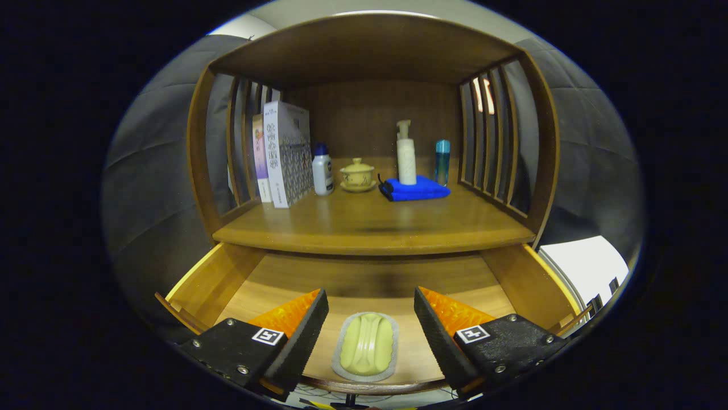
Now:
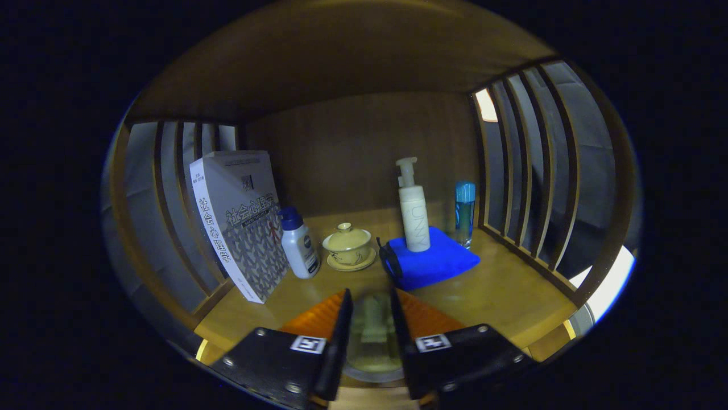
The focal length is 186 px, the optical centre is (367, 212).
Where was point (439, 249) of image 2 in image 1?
[422, 182]
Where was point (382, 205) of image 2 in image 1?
[384, 154]
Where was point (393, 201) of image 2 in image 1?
[392, 152]
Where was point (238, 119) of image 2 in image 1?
[285, 87]
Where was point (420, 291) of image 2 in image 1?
[403, 203]
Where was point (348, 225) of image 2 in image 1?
[359, 159]
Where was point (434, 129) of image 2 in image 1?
[428, 107]
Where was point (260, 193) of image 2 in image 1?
[302, 133]
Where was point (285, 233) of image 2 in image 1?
[316, 158]
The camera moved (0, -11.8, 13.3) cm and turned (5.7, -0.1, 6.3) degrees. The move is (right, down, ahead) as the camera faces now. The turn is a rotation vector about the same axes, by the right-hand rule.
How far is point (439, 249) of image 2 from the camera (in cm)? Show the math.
In image 1: (422, 182)
Lens distortion: too large to triangulate
Depth: about 29.1 cm
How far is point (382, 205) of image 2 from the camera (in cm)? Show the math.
In image 1: (384, 154)
Lens distortion: too large to triangulate
Depth: about 37.5 cm
